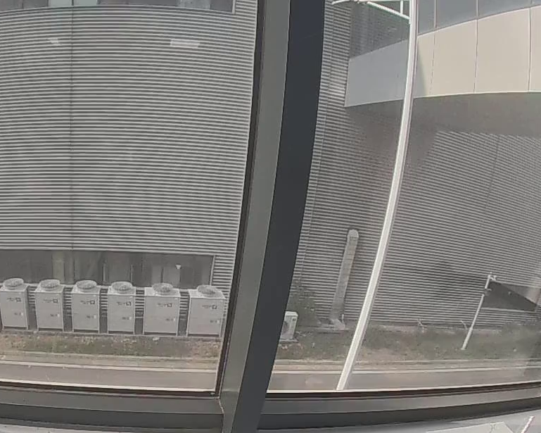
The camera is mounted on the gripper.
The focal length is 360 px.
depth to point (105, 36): 0.682 m
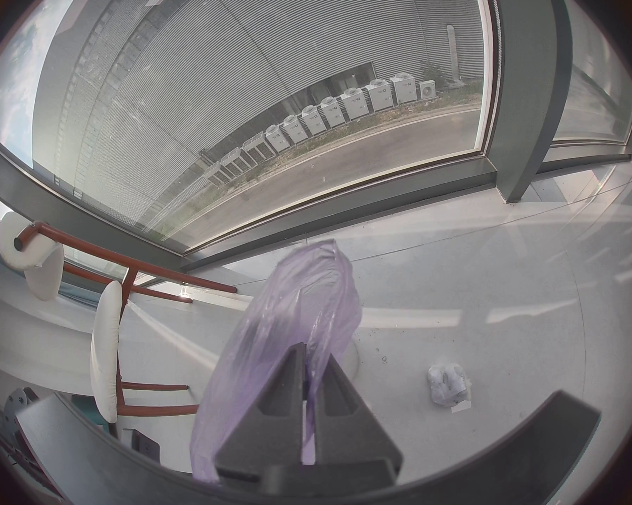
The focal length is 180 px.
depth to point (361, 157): 0.451 m
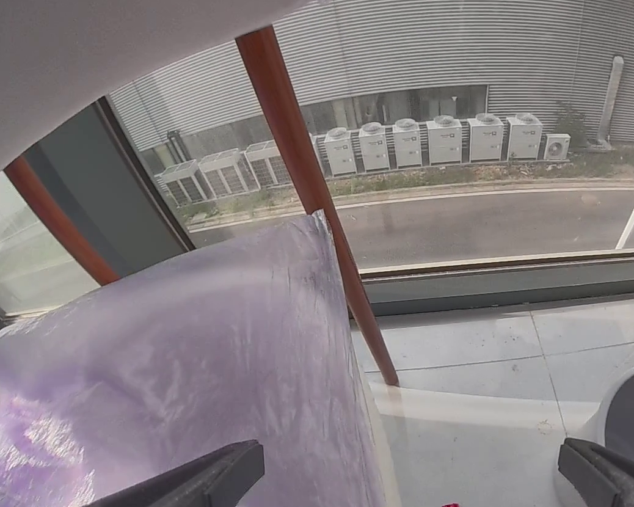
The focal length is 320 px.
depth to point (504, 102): 0.419 m
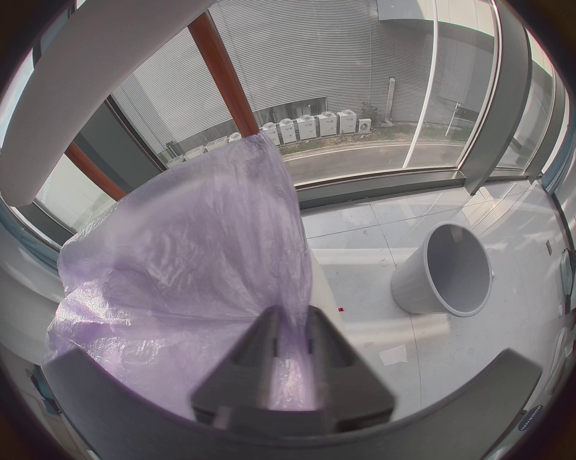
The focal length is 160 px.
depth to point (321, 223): 0.608 m
